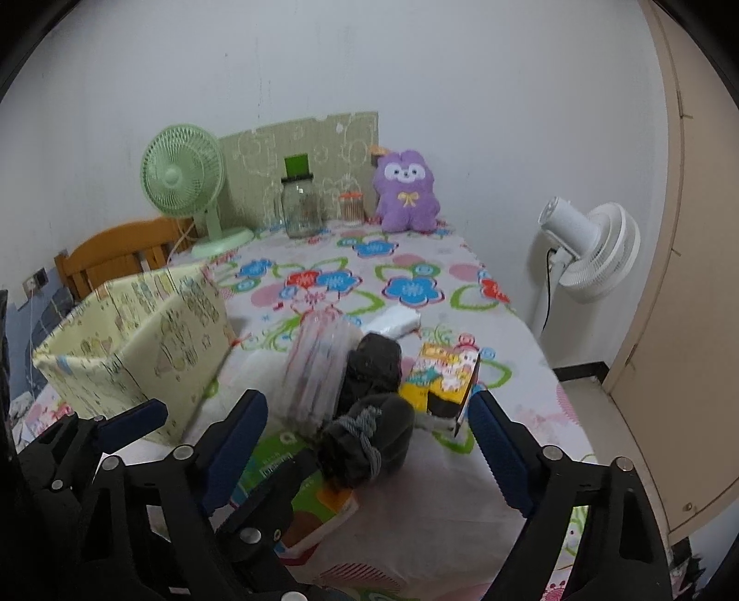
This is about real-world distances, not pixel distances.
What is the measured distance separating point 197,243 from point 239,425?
0.711m

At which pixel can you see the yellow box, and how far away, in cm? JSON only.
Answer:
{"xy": [134, 342], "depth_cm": 15.1}

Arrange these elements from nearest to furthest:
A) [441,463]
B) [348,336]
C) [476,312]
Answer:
[441,463] < [348,336] < [476,312]

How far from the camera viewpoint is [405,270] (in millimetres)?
426

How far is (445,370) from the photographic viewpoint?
0.214m

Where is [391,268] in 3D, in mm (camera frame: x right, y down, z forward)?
(37, -75, 436)

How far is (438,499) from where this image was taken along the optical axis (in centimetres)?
15.1

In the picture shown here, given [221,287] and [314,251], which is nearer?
[221,287]

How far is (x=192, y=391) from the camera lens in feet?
0.702

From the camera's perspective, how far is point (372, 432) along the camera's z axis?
14.1 cm

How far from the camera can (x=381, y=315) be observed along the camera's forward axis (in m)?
0.300

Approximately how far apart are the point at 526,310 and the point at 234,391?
925mm

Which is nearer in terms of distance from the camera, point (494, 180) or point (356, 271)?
point (356, 271)

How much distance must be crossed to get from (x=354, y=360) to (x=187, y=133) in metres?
0.569

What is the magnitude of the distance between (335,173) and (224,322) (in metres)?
0.535

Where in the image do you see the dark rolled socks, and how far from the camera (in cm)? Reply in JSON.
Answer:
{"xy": [370, 444], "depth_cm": 13.7}

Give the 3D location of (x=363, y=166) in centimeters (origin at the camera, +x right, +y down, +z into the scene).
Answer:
(-1.0, -38.0, 64.8)

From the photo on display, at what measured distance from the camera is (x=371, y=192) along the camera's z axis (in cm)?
68.5

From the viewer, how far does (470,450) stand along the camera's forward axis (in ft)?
0.582
